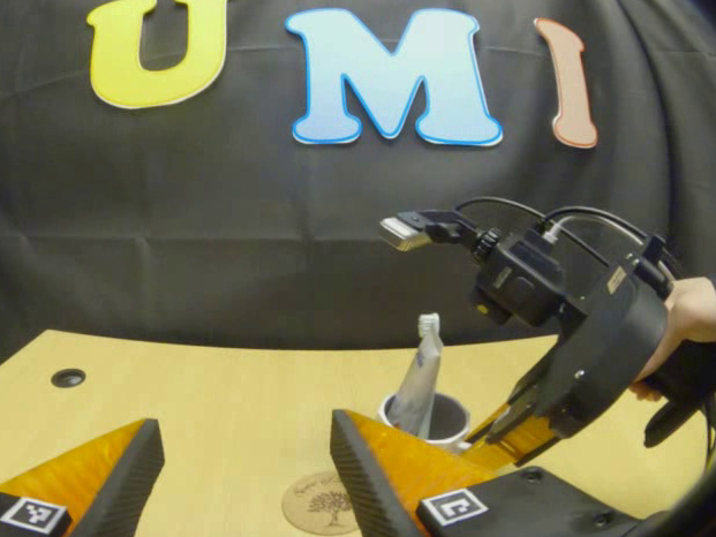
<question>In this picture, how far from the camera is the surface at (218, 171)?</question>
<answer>61.7 cm.</answer>
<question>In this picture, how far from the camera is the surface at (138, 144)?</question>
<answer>56.6 cm.</answer>
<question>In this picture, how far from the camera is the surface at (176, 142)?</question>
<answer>58.4 cm.</answer>
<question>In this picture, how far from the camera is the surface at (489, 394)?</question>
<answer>57.5 cm.</answer>
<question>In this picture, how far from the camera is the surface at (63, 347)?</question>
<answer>49.4 cm.</answer>
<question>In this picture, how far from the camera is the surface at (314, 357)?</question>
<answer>63.6 cm.</answer>
